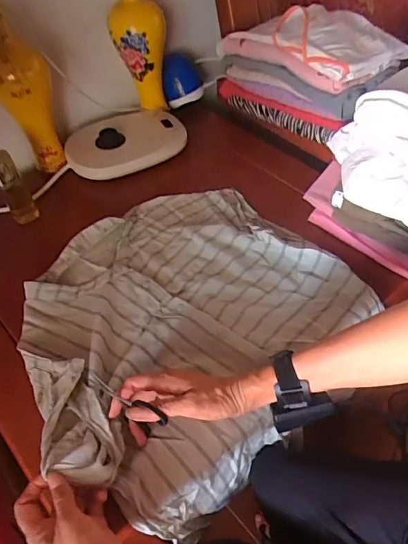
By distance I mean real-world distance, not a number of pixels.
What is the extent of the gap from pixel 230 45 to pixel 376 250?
1.473 ft

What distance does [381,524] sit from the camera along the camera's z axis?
42.8cm

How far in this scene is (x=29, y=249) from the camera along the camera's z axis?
709mm

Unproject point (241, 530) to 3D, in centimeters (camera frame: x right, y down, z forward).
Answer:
(8.3, 57.7, 86.7)

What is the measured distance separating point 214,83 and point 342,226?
16.80 inches

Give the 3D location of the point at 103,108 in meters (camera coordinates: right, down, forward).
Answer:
(-0.176, -0.283, 0.804)

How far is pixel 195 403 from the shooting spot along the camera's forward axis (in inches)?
16.37

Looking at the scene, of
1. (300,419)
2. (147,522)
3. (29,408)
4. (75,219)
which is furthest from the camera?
(75,219)

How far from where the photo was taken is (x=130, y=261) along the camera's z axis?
64.9cm

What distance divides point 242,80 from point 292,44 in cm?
12.0

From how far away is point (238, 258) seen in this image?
25.12 inches

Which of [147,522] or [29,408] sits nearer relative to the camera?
[147,522]

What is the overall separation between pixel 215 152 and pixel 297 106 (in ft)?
0.577

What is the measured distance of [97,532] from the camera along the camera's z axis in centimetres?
35.0

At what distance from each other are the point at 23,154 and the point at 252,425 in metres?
0.650

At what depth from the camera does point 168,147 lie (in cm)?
82.1

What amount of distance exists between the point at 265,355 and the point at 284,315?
74mm

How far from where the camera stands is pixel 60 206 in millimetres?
777

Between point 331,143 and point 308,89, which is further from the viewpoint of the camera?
point 308,89

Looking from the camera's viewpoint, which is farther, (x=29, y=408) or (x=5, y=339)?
(x=5, y=339)

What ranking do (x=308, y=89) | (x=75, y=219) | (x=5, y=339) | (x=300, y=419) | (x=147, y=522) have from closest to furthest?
(x=147, y=522) → (x=300, y=419) → (x=5, y=339) → (x=308, y=89) → (x=75, y=219)

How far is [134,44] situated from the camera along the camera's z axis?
0.780m

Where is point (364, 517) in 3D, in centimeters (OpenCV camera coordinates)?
(18.4, 28.2, 44.0)
